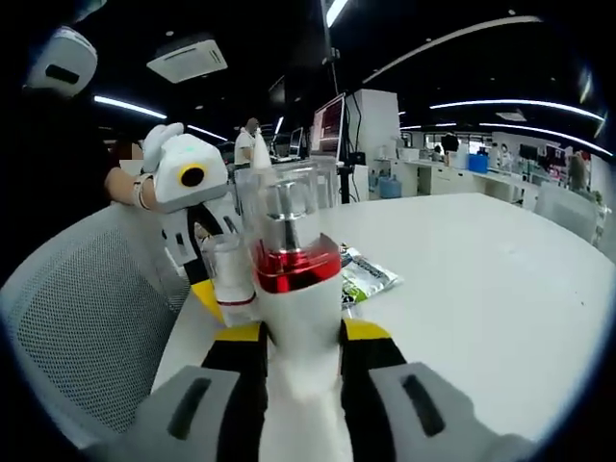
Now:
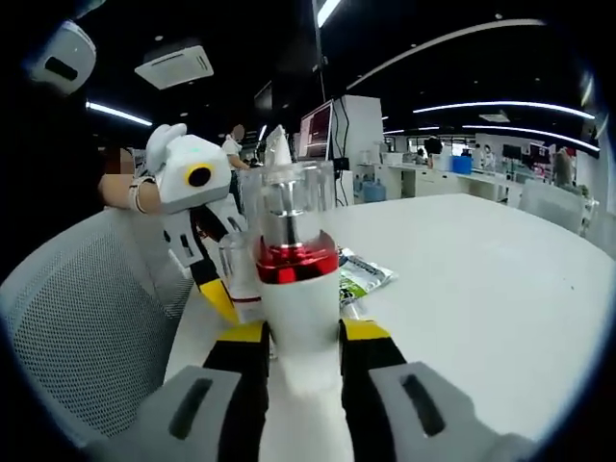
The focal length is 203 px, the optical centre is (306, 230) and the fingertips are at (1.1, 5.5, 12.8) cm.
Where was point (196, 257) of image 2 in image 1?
[190, 256]
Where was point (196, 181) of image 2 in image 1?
[190, 181]
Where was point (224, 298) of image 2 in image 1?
[214, 300]
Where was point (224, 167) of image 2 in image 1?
[219, 167]
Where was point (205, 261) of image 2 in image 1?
[198, 260]
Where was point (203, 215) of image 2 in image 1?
[201, 213]
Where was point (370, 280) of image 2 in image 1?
[372, 284]
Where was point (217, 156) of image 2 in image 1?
[211, 155]
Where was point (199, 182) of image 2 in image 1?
[193, 182]
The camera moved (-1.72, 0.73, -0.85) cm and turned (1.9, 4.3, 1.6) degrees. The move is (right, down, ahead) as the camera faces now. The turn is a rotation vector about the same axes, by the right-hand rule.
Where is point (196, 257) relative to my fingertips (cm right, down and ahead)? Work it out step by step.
Match in image 1: (190, 256)
Lens distortion: too large to triangulate
Estimated depth ≈ 16.5 cm
Right of the camera ≈ -10.0 cm
Down from the camera ≈ 2.5 cm
Offset = (right, down, depth) − fingertips = (-10.0, 2.5, 16.5) − (1.1, 5.5, 12.8) = (-11.1, -3.0, 3.7) cm
If I closed now, would that point be between the fingertips? no
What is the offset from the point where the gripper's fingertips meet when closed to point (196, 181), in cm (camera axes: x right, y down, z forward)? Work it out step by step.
Match in image 1: (190, 181)
Lens distortion: too large to triangulate
Estimated depth ≈ 16.3 cm
Right of the camera ≈ -10.0 cm
Down from the camera ≈ -4.5 cm
Offset = (right, down, depth) − fingertips = (-10.0, -4.5, 16.3) − (1.1, 5.5, 12.8) = (-11.1, -10.0, 3.5) cm
If I closed now, would that point be between the fingertips? no
